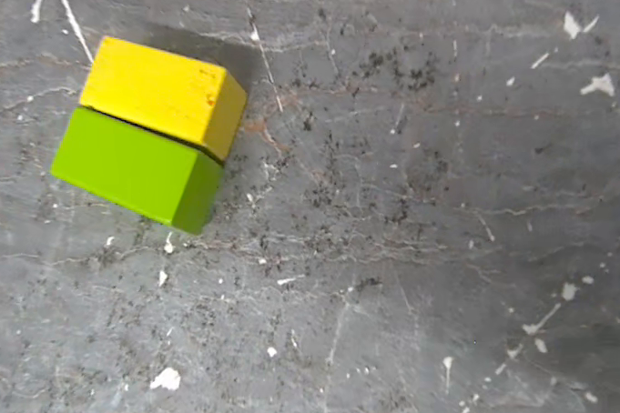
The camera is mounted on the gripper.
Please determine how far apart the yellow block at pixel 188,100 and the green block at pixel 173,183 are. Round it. 3 cm
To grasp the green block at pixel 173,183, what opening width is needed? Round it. 3 cm
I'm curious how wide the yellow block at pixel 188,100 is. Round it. 3 cm
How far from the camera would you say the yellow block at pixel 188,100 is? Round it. 24 cm
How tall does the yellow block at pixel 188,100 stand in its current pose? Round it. 3 cm
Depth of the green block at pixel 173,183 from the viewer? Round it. 23 cm
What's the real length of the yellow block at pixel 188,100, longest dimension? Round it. 6 cm
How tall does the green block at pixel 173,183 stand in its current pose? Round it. 3 cm
